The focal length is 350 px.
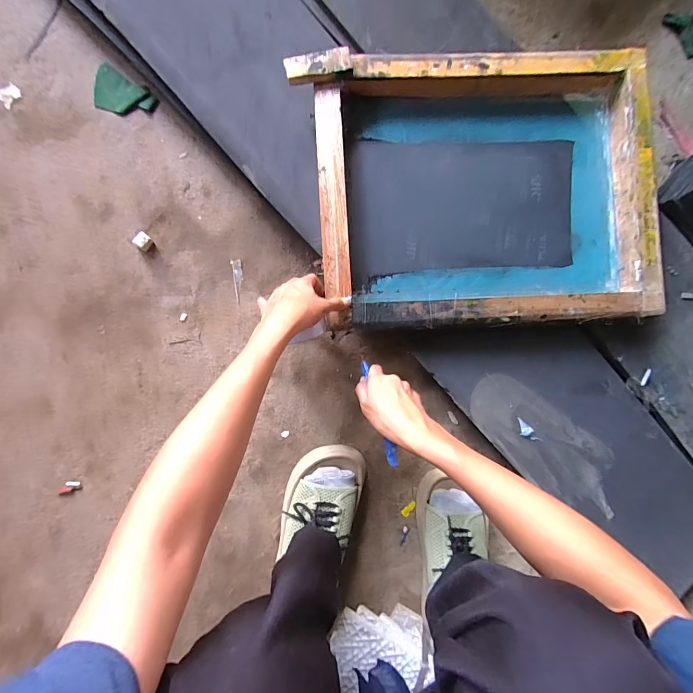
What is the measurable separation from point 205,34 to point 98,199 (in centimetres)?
28.3

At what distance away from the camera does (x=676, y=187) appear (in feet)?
1.745

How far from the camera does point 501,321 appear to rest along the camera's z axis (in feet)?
1.531

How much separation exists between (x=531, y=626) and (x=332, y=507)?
1.007ft

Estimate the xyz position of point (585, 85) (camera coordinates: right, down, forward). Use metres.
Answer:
(0.343, -0.375, 0.496)

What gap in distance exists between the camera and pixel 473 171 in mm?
509

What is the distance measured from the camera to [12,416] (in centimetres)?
48.8

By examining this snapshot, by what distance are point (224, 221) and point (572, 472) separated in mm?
643

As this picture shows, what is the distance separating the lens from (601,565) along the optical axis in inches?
10.18

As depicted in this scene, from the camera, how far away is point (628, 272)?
1.615 ft

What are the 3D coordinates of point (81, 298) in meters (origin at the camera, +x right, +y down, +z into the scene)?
(-0.386, -0.070, 0.503)

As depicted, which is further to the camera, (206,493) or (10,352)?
(10,352)

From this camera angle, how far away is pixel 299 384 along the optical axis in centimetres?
52.9

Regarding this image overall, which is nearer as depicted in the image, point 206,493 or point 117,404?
point 206,493

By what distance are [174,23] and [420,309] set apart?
53.6 cm

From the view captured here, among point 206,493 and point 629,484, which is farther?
point 629,484

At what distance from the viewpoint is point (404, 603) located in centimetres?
52.8

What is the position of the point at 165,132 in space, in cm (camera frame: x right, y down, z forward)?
(-27.8, -32.9, 53.2)

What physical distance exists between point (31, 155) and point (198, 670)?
26.75 inches

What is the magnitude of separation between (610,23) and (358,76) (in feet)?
1.662

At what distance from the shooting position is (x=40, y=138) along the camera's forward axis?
51.3 centimetres
